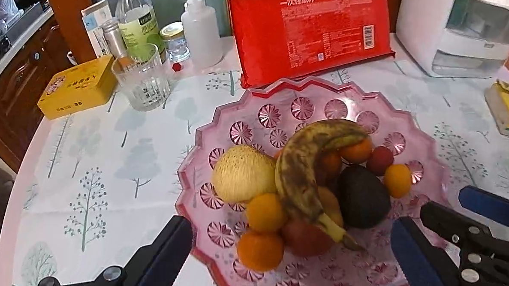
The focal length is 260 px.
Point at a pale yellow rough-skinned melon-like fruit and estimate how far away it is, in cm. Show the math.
Position in the image: (243, 174)
Endpoints: (243, 144), (244, 203)
Size in pixels = √((244 - 243)² + (203 - 144)²) = 59 px
Physical size ≈ 5.4 cm
Distance from the camera = focal length · physical size / size in pixels = 260 · 5.4 / 59 = 23.8 cm
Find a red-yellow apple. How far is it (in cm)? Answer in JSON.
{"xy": [307, 236], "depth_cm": 22.6}
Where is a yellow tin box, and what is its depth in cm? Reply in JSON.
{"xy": [77, 86], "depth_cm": 37.2}
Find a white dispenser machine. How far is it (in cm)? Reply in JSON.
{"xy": [457, 6], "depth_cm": 31.7}
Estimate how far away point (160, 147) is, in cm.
35.0
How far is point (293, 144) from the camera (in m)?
0.24
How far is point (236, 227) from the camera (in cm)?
25.4
